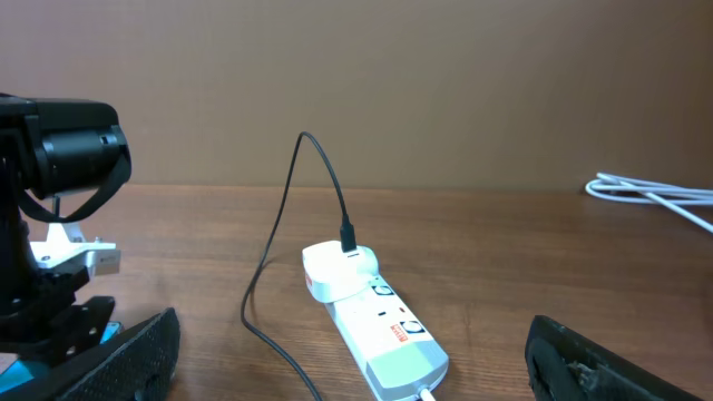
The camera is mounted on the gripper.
In which lateral direction, left or right, does the white plug block @ (x=340, y=272) sit relative to the gripper?
left

If the end effector travels 37 cm straight along where it's pointed, does it stop short of the white plug block @ (x=340, y=272)? True or false?
false

